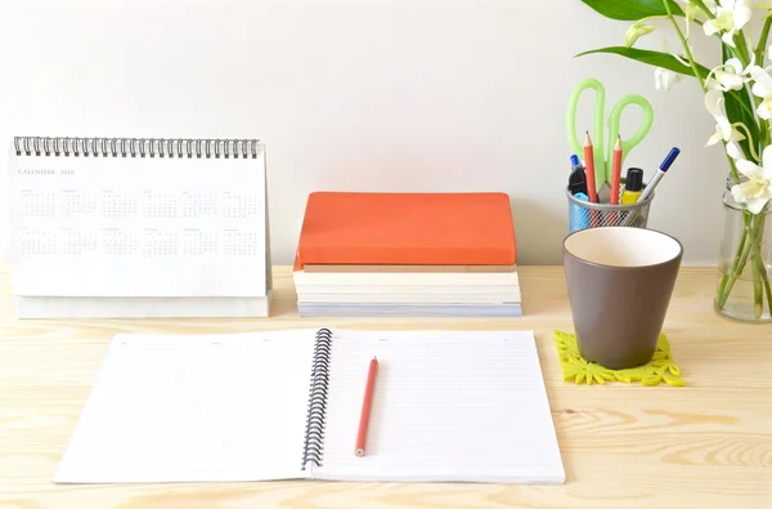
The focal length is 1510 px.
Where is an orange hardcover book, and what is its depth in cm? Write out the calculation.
Location: (408, 228)
Opposite edges: (303, 228), (514, 231)
Size in pixels = √((514 - 303)² + (231 - 228)²) = 211 px
True size ≈ 17.7 cm
Depth = focal length · true size / size in pixels = 1510 · 17.7 / 211 = 126.7 cm
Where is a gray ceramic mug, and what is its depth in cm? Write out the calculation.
Location: (619, 291)
Opposite edges: (614, 369), (624, 227)
Size in pixels = √((624 - 614)² + (369 - 227)²) = 142 px
True size ≈ 10.8 cm
Depth = focal length · true size / size in pixels = 1510 · 10.8 / 142 = 114.8 cm
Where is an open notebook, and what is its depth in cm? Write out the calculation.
Location: (317, 410)
Opposite edges: (81, 418), (548, 406)
Size in pixels = √((548 - 81)² + (418 - 406)²) = 467 px
True size ≈ 34.6 cm
Depth = focal length · true size / size in pixels = 1510 · 34.6 / 467 = 111.9 cm
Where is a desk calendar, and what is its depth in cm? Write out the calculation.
Location: (139, 227)
Opposite edges: (13, 222), (268, 232)
Size in pixels = √((268 - 13)² + (232 - 222)²) = 255 px
True size ≈ 21.0 cm
Depth = focal length · true size / size in pixels = 1510 · 21.0 / 255 = 124.4 cm
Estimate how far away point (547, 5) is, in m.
1.272
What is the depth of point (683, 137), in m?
1.319
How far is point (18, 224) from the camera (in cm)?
123.5
